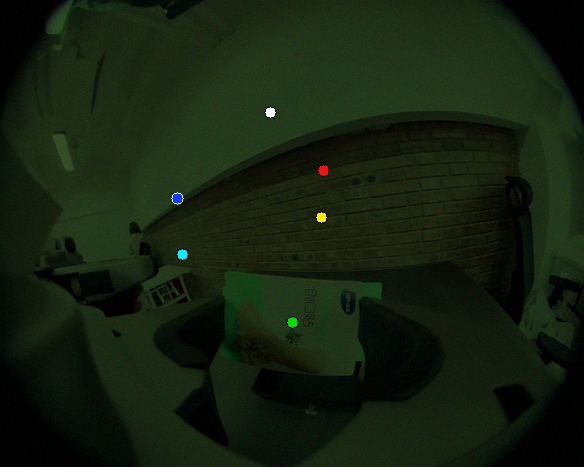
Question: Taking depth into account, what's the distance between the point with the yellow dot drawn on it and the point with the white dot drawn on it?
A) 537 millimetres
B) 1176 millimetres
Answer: A

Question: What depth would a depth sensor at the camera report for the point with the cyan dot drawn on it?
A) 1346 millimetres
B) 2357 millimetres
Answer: A

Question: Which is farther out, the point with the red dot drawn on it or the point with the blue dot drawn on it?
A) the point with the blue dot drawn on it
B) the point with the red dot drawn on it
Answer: A

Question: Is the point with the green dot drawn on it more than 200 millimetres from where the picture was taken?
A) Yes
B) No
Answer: B

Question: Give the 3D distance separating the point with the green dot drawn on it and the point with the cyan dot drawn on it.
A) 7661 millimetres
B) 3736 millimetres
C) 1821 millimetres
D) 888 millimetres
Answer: C

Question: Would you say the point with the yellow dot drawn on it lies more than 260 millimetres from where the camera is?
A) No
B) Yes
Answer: B

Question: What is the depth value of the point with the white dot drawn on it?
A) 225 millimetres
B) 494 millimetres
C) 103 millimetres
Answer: B

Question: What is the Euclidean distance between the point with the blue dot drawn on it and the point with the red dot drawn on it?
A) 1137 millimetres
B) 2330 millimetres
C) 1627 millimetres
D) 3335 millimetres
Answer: A

